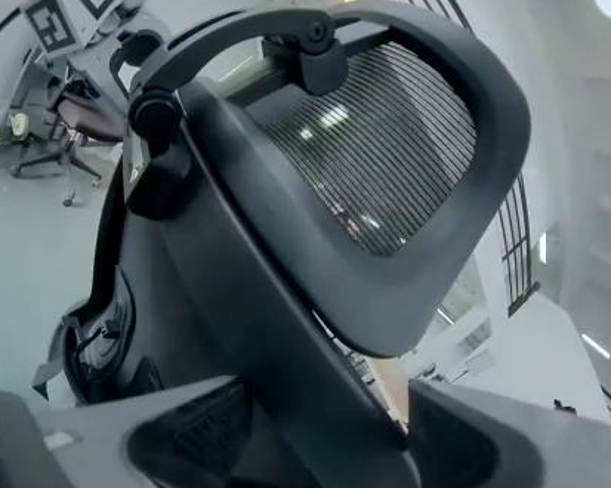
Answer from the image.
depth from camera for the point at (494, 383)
The camera is 2563 mm from the point at (494, 383).
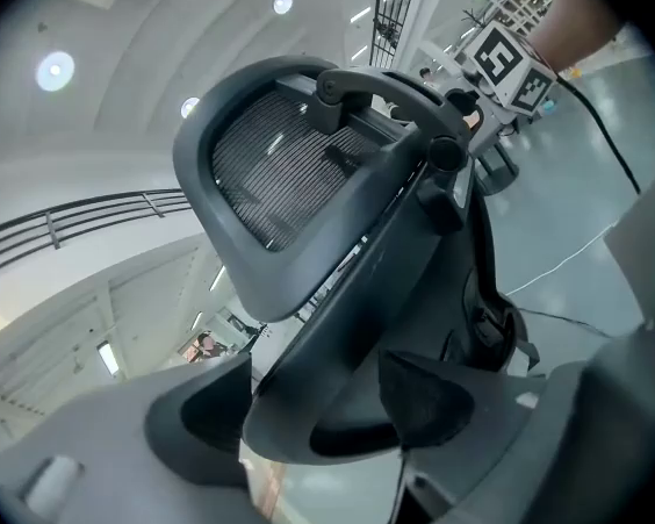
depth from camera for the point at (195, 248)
The camera is 2635 mm from the point at (195, 248).
